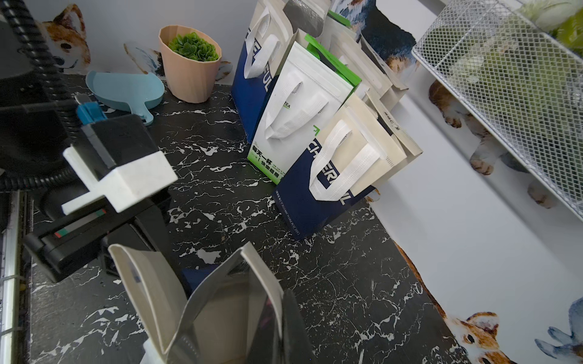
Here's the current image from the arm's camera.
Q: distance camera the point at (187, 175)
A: I'd say 43.2 cm.
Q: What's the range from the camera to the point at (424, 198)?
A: It's 52.7 cm away.
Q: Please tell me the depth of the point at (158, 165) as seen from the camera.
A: About 13.1 cm from the camera.
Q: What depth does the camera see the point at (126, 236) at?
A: It's roughly 16.3 cm from the lens.
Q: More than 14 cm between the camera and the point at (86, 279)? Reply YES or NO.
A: YES.
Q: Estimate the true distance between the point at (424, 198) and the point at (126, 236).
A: ~61.1 cm
